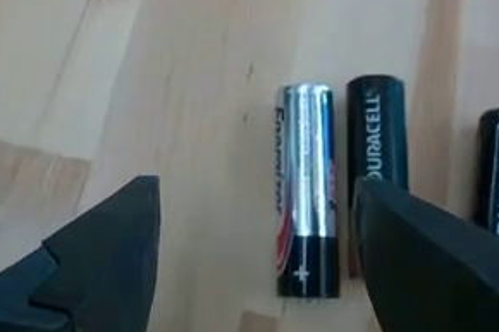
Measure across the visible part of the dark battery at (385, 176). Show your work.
Physical size: about 1.3 cm
Opposite edges: (348, 176), (406, 176)
Apparent size = 406 - 348 = 58 px
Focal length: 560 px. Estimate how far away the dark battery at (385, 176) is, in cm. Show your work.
Distance = focal length * physical size / apparent size = 560 * 1.3 / 58 = 12.6 cm
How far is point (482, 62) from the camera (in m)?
0.15
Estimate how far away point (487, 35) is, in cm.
14.9
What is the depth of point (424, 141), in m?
0.14
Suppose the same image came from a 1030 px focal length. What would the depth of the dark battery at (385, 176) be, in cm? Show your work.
Distance = focal length * physical size / apparent size = 1030 * 1.3 / 58 = 23.1 cm
